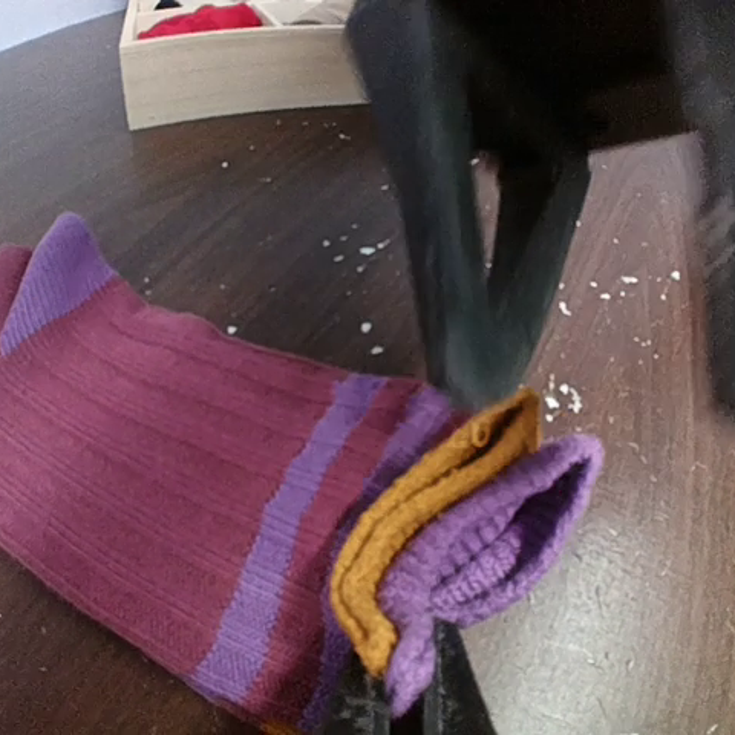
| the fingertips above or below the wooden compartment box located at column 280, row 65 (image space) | below |
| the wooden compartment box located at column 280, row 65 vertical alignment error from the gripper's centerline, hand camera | 14.3 cm up |
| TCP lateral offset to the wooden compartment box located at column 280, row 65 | 7.1 cm left |
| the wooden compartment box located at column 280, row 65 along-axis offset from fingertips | 22.7 cm |
